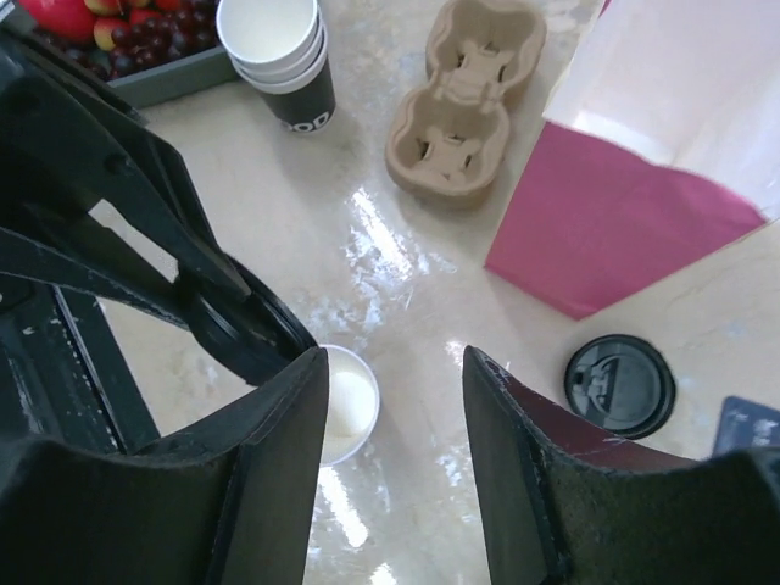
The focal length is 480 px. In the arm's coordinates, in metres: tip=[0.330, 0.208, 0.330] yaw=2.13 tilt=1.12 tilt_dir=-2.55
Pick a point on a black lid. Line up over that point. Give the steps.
Black lid: at (618, 383)
Going straight down, the gripper lands at: (420, 400)
Error right in the picture ≈ 0.178 m
Error up in the picture ≈ 0.013 m
Picture right, in the arm's axes = (cos(yaw), sin(yaw)) = (cos(2.13), sin(2.13)) = (-0.531, 0.848)
Picture up, in the arm's axes = (-sin(yaw), cos(yaw)) = (-0.848, -0.531)
Move = error right × picture right + error up × picture up = 0.178 × (-0.531, 0.848) + 0.013 × (-0.848, -0.531) = (-0.106, 0.144) m
Target = tip + move = (0.330, 0.208) + (-0.106, 0.144) = (0.224, 0.352) m
Distance to move = √((-0.106)² + 0.144²) = 0.179 m
Lined up before moving (within 0.02 m)? 0.179 ≥ 0.02, so no
